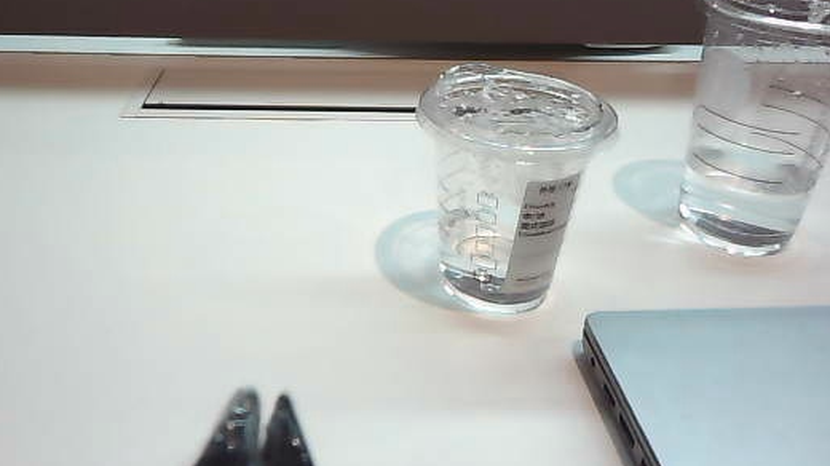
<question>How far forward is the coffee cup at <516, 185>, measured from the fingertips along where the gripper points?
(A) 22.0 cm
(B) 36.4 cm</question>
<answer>A</answer>
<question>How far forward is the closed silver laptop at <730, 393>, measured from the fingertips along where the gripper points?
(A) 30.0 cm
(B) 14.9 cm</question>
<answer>B</answer>
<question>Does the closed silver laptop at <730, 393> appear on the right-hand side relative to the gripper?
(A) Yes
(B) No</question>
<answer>A</answer>
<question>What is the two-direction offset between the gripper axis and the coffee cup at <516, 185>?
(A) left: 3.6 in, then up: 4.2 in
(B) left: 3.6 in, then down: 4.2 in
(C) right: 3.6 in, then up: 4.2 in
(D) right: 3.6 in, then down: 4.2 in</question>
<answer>D</answer>
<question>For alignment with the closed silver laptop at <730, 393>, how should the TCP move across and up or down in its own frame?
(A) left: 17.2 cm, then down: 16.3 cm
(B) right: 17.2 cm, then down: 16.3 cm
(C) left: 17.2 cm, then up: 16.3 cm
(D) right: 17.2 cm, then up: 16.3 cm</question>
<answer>B</answer>
